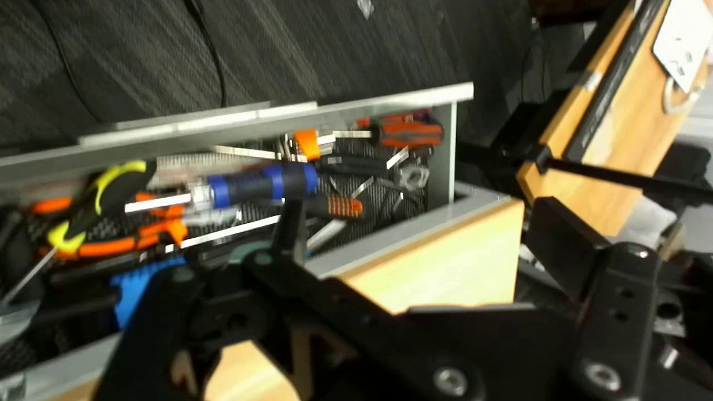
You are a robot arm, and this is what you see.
<question>The surface at [310, 161] to the surface at [95, 264], how far? Use cm. Return JSON.</question>
<answer>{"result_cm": 21}</answer>
<question>The surface at [447, 76] to the surface at [282, 170], how far? Use cm. Return JSON.</question>
<answer>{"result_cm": 139}</answer>
<question>The surface at [641, 101] to the surface at [421, 265], how far? Use cm. Return JSON.</question>
<answer>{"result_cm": 94}</answer>
<question>Which has more distance from the camera: the surface at [95, 264] or the surface at [421, 265]? Return JSON.</question>
<answer>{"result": "surface at [421, 265]"}</answer>
<question>What's the depth of the surface at [655, 117] in this frame? Use cm. Return JSON.</question>
<answer>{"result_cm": 113}</answer>
